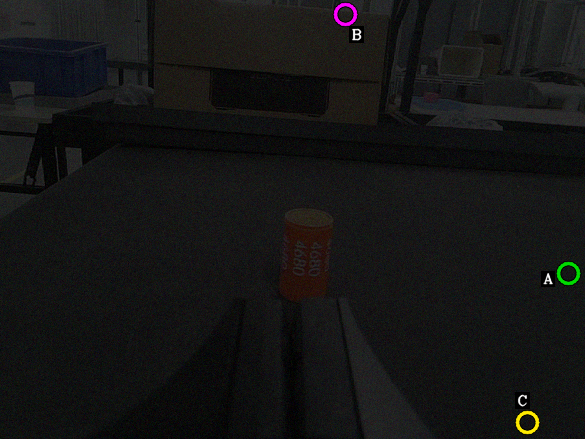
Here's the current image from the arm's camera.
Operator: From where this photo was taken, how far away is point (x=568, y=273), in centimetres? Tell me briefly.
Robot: I'd say 52.4 centimeters.
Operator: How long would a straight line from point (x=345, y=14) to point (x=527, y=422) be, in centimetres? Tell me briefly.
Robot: approx 80.4 centimeters
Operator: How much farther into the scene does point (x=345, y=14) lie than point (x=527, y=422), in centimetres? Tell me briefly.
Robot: The gap is 60.9 centimeters.
